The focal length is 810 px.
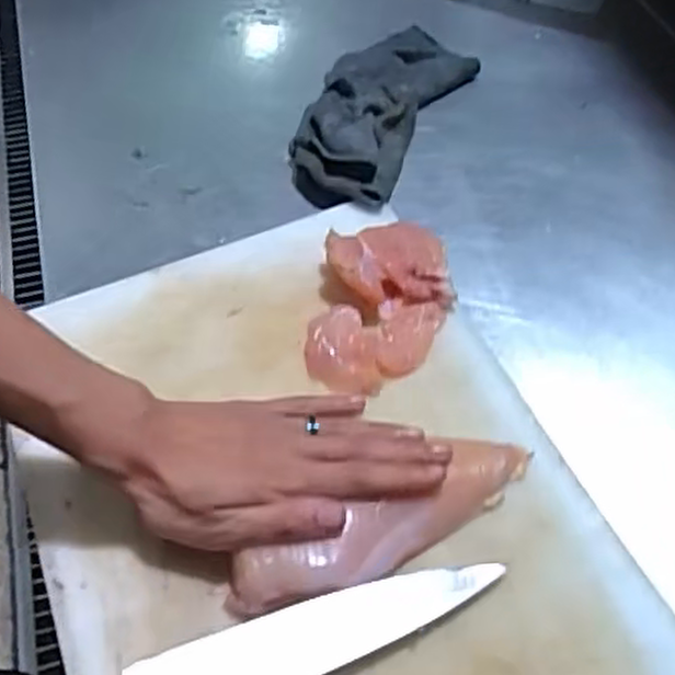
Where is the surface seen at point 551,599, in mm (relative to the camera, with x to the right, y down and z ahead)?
(113, 137, 450)

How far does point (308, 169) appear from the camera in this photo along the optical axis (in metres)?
0.622

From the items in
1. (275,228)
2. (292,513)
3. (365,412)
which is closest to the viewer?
(292,513)

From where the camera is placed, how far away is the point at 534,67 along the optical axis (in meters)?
0.722

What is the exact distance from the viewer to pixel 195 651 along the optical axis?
411 millimetres

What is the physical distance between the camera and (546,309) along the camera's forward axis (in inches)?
22.59

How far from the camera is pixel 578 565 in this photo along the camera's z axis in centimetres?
46.1

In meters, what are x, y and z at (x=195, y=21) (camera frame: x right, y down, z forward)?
(-0.154, -0.342, 0.838)

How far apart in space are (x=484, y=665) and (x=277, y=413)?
171mm

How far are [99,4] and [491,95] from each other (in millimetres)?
464

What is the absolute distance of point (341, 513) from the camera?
1.434 ft

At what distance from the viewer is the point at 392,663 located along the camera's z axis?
43.3 centimetres

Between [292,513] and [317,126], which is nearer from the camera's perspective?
[292,513]

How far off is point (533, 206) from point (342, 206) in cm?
15.2

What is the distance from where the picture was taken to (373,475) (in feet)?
1.476

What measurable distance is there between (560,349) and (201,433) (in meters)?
0.253

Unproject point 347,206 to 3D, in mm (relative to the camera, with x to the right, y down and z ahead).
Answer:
(8, -100, 610)

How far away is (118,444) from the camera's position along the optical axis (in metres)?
0.418

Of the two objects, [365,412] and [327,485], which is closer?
[327,485]

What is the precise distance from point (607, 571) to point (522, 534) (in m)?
0.048

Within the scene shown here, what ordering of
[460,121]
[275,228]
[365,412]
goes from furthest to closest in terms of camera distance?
[460,121] > [275,228] > [365,412]

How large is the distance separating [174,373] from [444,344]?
7.00 inches

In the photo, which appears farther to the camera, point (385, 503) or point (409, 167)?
point (409, 167)
